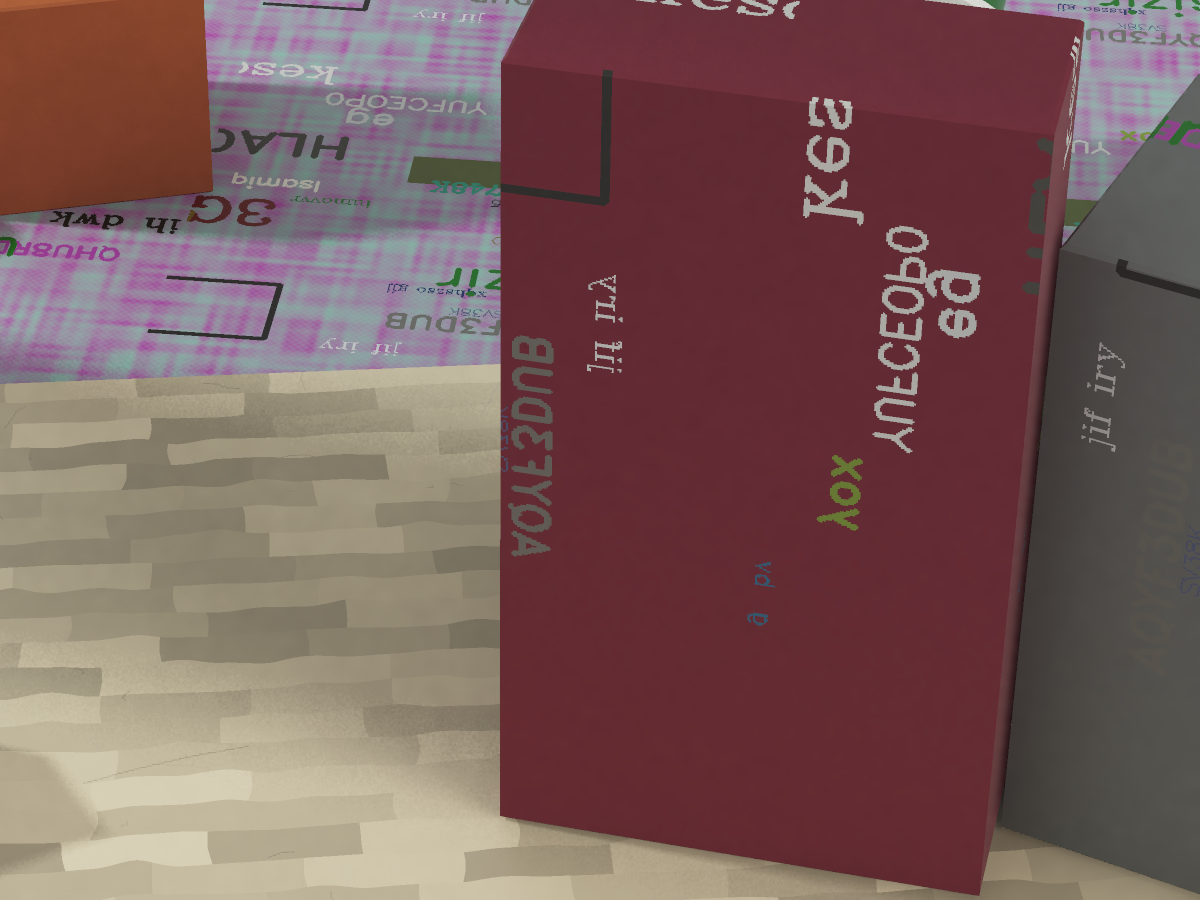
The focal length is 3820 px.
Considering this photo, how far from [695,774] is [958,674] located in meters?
0.057

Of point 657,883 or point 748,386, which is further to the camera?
point 657,883

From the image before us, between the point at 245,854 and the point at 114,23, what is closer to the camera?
the point at 245,854

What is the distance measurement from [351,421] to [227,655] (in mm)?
84

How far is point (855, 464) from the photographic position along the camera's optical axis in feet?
2.148

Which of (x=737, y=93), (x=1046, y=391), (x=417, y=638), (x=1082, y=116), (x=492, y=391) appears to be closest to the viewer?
(x=737, y=93)

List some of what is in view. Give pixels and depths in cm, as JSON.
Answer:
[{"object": "box", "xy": [774, 418], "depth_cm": 65.3}]

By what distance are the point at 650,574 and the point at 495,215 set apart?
0.771 feet

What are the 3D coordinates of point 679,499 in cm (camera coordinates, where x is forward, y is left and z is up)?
(66.8, -1.4, -0.9)

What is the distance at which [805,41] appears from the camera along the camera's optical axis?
0.631 m

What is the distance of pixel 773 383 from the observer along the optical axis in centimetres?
64.9

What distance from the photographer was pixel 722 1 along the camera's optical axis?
25.27 inches

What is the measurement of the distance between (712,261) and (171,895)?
0.533ft

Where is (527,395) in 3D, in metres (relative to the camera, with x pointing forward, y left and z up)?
(0.662, 0.013, 0.009)

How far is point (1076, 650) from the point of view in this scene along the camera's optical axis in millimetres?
689

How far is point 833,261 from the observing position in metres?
0.632

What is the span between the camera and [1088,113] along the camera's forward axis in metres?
0.941

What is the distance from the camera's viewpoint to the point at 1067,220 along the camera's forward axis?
2.954 ft
